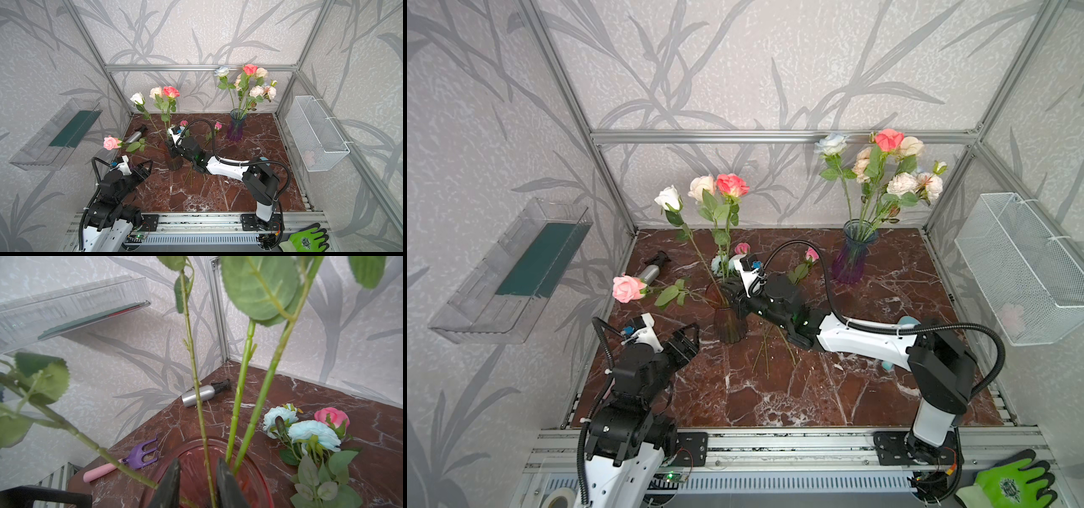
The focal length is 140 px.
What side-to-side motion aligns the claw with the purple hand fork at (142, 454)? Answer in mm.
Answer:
left 150 millimetres
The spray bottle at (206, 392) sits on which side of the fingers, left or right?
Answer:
right
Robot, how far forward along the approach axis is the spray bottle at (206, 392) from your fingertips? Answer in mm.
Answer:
358 millimetres
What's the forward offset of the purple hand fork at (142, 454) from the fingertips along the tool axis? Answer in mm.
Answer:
214 millimetres
